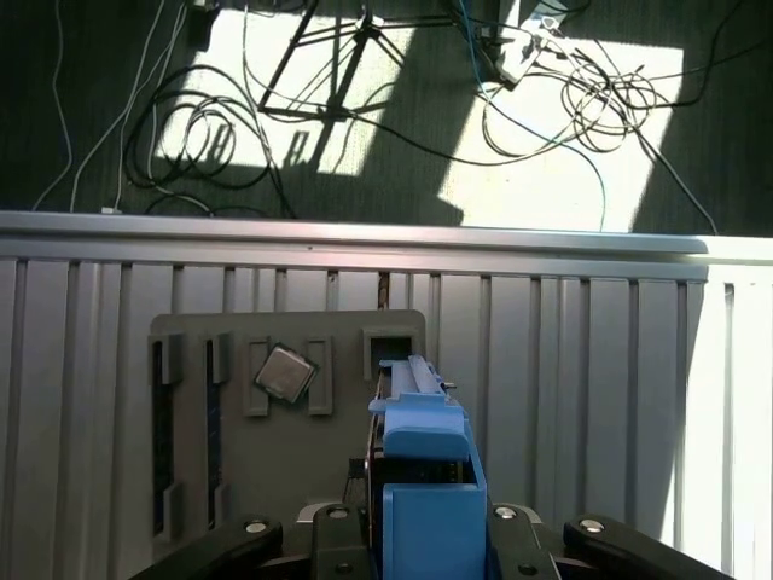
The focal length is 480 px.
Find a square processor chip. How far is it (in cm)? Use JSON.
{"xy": [284, 373], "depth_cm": 34.7}
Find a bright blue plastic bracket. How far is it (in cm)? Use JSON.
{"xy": [425, 491], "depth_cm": 10.3}
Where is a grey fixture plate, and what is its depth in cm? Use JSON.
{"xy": [207, 485], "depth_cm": 33.7}
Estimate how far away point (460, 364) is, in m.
0.37
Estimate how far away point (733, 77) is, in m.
1.26
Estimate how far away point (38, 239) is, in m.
0.37
